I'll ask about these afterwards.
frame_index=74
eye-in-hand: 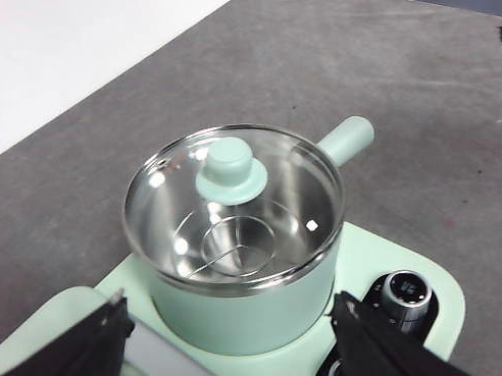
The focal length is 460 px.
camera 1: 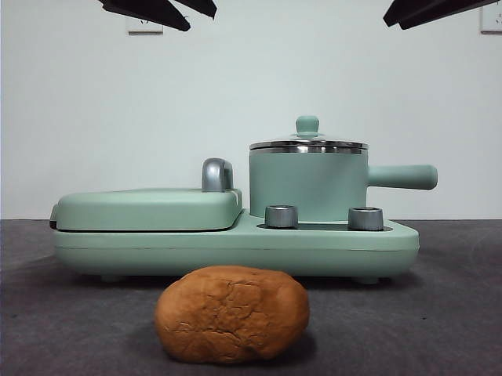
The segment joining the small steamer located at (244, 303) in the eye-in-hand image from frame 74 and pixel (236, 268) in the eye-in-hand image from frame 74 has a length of 7cm.
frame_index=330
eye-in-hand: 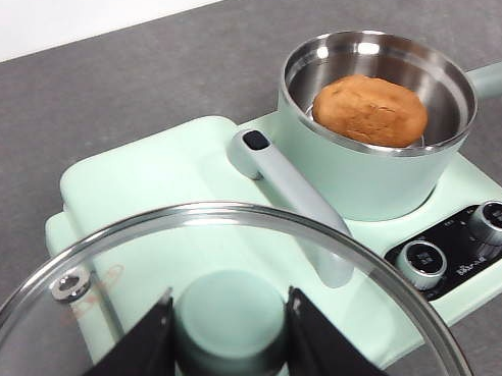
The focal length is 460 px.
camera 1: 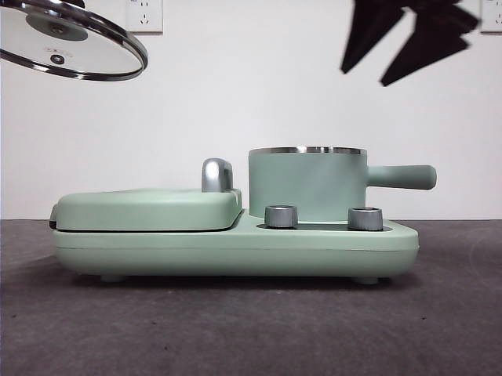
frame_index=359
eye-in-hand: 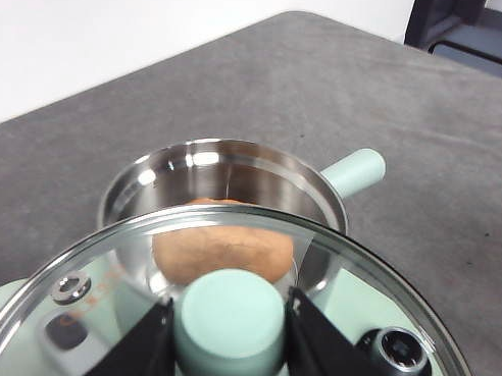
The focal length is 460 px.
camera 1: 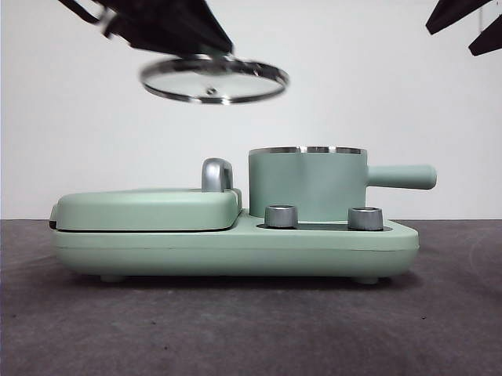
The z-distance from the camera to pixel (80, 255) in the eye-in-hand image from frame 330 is 17cm.
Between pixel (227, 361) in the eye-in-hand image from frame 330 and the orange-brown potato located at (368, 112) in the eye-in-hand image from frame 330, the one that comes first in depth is pixel (227, 361) in the eye-in-hand image from frame 330.
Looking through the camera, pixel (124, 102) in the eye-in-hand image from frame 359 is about 64cm away.
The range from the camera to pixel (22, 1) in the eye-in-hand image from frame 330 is 58cm.
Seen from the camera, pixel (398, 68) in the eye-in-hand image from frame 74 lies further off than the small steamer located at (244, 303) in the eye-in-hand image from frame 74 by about 40cm.
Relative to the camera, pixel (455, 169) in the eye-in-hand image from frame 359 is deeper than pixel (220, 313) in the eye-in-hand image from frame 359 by 48cm.
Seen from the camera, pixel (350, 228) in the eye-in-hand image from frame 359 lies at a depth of 49cm.
